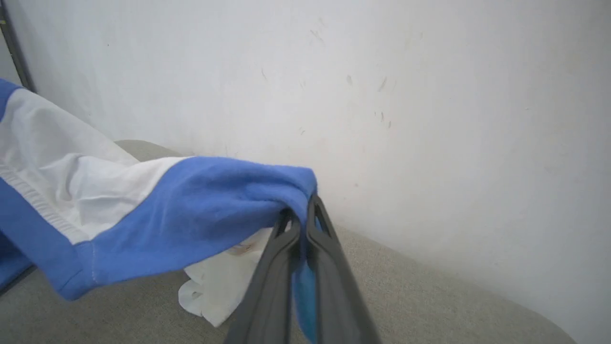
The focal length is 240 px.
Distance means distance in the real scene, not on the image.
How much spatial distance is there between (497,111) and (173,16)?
0.77 metres

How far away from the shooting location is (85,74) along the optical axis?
975 mm

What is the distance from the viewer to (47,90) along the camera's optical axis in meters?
1.29

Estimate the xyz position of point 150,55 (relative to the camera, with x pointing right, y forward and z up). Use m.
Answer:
(-0.477, 0.706, 0.410)

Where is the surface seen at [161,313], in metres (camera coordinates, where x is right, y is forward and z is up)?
(-0.182, 0.289, -0.157)

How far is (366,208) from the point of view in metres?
0.53

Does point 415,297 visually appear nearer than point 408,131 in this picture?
Yes

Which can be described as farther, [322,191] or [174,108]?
[174,108]

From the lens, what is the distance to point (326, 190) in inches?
22.21

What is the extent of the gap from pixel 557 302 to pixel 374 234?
1.125 ft

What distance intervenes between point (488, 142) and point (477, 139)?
16 mm

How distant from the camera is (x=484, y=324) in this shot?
0.34 m

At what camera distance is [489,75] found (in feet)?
1.12

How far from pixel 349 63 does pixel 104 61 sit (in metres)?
0.97

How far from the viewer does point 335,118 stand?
0.49m

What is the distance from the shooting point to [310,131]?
1.735 feet

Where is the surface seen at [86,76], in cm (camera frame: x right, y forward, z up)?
(-94.9, 97.4, 48.5)

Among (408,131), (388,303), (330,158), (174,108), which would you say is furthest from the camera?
(174,108)

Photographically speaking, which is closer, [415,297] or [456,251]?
[415,297]

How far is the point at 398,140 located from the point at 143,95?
0.85m

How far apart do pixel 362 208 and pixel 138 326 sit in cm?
43.6

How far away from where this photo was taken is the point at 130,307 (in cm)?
29.1

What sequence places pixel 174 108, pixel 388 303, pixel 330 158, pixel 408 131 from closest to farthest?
pixel 388 303
pixel 408 131
pixel 330 158
pixel 174 108
